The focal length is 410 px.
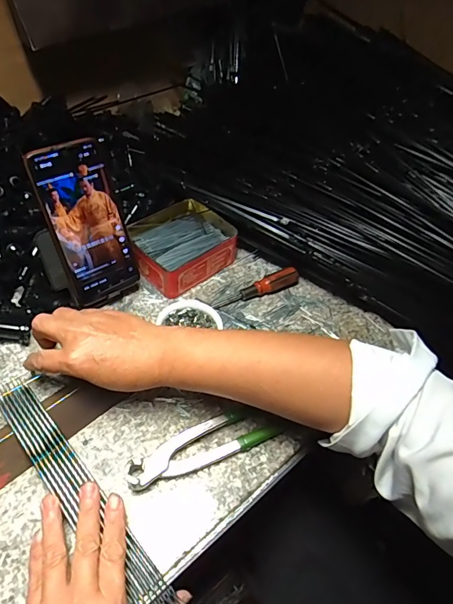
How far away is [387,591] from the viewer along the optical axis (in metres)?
0.412

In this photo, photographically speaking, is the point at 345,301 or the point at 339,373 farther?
the point at 345,301

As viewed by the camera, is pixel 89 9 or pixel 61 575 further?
pixel 89 9

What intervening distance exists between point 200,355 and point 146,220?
258mm

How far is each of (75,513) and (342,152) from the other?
1.534ft

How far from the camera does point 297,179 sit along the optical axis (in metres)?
0.517

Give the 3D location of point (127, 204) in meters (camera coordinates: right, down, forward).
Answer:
(-0.131, -0.129, 0.545)

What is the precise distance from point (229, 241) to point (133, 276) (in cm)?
12.9

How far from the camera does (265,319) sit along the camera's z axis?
1.653 ft

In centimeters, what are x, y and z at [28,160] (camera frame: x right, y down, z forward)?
(-18.7, -13.3, 38.8)

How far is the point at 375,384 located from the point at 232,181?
13.35 inches

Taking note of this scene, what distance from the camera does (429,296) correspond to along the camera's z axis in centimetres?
46.3

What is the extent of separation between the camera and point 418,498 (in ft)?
0.932

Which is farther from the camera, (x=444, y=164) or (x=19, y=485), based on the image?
(x=444, y=164)

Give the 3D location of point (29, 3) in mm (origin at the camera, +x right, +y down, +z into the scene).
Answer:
(-227, -343, 475)

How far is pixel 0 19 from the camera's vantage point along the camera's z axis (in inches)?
21.20

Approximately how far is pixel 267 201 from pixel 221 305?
0.479 feet

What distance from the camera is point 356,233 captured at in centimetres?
49.3

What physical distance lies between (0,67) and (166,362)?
50.0 centimetres

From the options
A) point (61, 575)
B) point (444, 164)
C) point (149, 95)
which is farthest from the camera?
point (149, 95)

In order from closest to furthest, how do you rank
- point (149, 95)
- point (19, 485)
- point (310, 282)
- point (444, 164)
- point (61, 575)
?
1. point (61, 575)
2. point (19, 485)
3. point (444, 164)
4. point (310, 282)
5. point (149, 95)

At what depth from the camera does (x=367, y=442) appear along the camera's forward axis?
0.314m

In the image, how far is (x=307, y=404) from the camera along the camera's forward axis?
333mm
